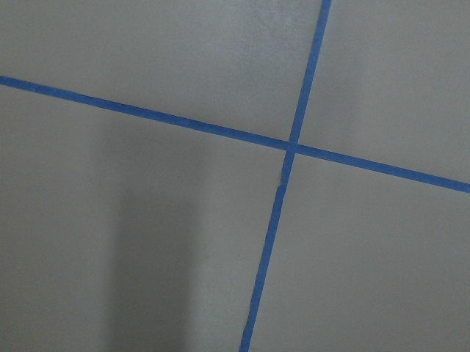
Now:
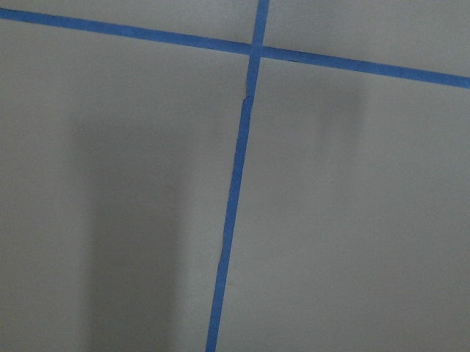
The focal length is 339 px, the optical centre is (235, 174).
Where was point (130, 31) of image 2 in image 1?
[187, 122]
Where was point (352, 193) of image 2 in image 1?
[366, 276]
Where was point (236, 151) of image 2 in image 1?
[268, 230]
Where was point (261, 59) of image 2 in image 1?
[296, 154]
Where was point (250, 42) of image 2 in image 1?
[287, 140]
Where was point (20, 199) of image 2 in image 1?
[74, 257]
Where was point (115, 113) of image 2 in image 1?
[167, 189]
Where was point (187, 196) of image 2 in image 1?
[221, 267]
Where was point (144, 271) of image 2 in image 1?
[176, 331]
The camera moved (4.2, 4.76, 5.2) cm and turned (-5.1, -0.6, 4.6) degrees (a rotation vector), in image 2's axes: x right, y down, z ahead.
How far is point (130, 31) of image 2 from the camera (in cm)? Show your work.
Match in image 1: (187, 122)
Lens distortion: small
Without the rotation = (187, 122) rotated by (5.1, 0.6, -4.6) degrees = (185, 95)
Disparity in y = 95 − 31 = 64 px
Pixels from centre = 95 − 174 = -79 px
Depth = (focal length × move down − pixels from centre × move ahead) / disparity = (339 × 4.76 − (-79) × 5.2) / 64 = (1613.64 − (-410.8)) / 64 = 2024.44 / 64 = 31.6 cm
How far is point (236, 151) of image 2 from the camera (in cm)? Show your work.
Match in image 1: (268, 230)
Lens distortion: small
Without the rotation = (268, 230) rotated by (5.1, 0.6, -4.6) degrees = (274, 197)
Disparity in y = 197 − 151 = 46 px
Pixels from centre = 197 − 174 = 23 px
Depth = (focal length × move down − pixels from centre × move ahead) / disparity = (339 × 4.76 − 23 × 5.2) / 46 = (1613.64 − 119.6) / 46 = 1494.04 / 46 = 32.5 cm
